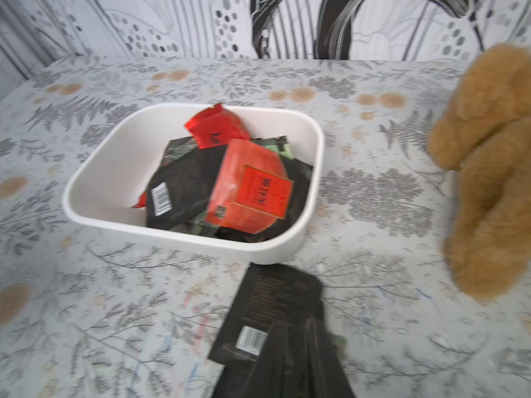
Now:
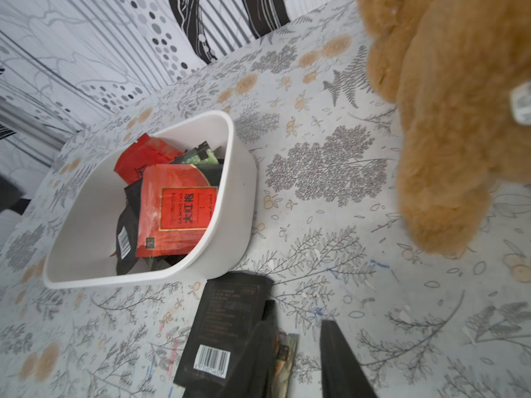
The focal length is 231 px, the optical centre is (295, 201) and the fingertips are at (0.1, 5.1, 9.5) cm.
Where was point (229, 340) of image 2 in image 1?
[285, 328]
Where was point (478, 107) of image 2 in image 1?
out of view
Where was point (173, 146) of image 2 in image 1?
[246, 127]
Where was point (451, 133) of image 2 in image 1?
out of view
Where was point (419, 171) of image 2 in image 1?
[515, 234]
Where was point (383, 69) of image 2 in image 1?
[449, 141]
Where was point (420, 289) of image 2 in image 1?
[456, 322]
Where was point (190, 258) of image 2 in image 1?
[276, 243]
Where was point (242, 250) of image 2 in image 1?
[296, 247]
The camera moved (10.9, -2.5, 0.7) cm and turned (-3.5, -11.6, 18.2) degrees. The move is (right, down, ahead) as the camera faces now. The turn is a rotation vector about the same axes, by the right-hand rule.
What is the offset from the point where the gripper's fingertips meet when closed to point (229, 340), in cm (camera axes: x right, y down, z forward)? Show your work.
In image 1: (285, 328)
Lens distortion: small
Without the rotation = (285, 328) rotated by (3.5, 11.6, -18.2) degrees = (369, 303)
Shift in x = 369 − 229 = 140 px
Pixels from centre = 369 − 295 = 74 px
Depth = (focal length × move right − pixels from centre × move ahead) / shift = (231 × 10.9 − 74 × 0.7) / 140 = (2517.9 − 51.8) / 140 = 2466.1 / 140 = 17.6 cm
Right of the camera ≈ -5.0 cm
Down from the camera ≈ 9.8 cm
Offset = (right, down, depth) − fingertips = (-5.0, 9.8, 17.6) − (0.1, 5.1, 9.5) = (-5.1, 4.7, 8.1) cm
Between the fingers? no
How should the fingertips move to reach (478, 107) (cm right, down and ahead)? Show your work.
In image 1: out of view, so can't triangulate
Estimated depth ≈ 8.8 cm
Right of the camera ≈ 6.9 cm
Down from the camera ≈ -3.3 cm
Offset = (right, down, depth) − fingertips = (6.9, -3.3, 8.8) − (0.1, 5.1, 9.5) = (6.8, -8.4, -0.7) cm
Between the fingers? no
